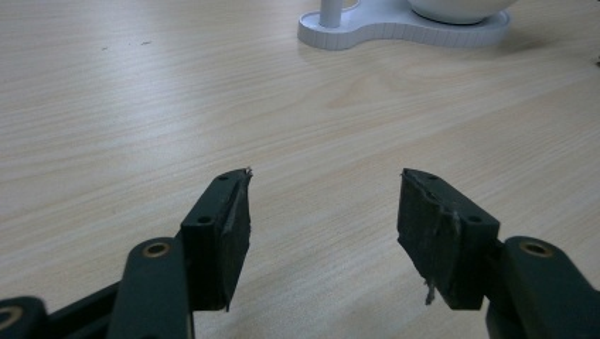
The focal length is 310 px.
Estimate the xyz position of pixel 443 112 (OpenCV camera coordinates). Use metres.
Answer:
(0.101, -0.041, 0.216)

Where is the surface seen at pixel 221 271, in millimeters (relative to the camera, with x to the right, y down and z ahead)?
(-18, 23, 70)

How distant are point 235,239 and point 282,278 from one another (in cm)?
5.0

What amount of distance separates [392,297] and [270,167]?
8.8 centimetres

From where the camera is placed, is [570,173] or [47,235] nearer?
[47,235]

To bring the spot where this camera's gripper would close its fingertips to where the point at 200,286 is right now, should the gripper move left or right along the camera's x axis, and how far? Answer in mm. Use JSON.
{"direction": "left", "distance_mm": 33}

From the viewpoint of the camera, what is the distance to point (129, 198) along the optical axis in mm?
148

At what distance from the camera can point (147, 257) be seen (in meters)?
0.063

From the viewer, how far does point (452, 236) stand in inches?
2.82

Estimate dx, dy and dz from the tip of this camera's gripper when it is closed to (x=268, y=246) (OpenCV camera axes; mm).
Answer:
(-23, 26, 19)

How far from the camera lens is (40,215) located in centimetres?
13.9

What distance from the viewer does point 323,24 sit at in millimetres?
278

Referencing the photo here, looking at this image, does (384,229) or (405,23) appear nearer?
(384,229)

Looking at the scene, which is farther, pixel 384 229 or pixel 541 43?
pixel 541 43

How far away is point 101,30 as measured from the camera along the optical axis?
28.9 centimetres

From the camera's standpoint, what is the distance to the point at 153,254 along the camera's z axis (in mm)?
64

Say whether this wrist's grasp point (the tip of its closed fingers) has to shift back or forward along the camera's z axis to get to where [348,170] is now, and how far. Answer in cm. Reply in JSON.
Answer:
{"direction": "forward", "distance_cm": 5.6}

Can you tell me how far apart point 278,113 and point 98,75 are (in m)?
0.144

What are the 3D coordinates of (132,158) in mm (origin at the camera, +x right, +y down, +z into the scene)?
(-92, -6, 168)

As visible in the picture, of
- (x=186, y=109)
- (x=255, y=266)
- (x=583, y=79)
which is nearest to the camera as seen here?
(x=255, y=266)

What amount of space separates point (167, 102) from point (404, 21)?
0.232m

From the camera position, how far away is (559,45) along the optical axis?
1.047 feet

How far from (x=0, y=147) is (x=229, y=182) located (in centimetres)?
16.7

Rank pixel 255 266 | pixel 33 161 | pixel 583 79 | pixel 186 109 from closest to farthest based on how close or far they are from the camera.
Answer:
pixel 255 266 → pixel 33 161 → pixel 186 109 → pixel 583 79

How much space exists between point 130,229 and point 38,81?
0.169 metres

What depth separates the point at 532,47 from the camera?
31.1 cm

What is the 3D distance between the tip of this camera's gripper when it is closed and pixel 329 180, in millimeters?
50
